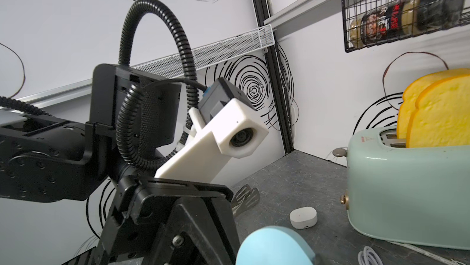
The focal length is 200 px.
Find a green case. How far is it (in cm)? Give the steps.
Position in the image: (452, 197)
Edge pixels: (444, 147), (444, 247)
Size in pixels = 247 - 147 = 100 px
Actual size ≈ 14.7 cm
Distance = focal length × actual size / size in pixels = 200 × 14.7 / 100 = 29.4 cm
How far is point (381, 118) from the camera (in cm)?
48.4
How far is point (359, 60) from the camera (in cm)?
49.0
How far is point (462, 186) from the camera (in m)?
0.262
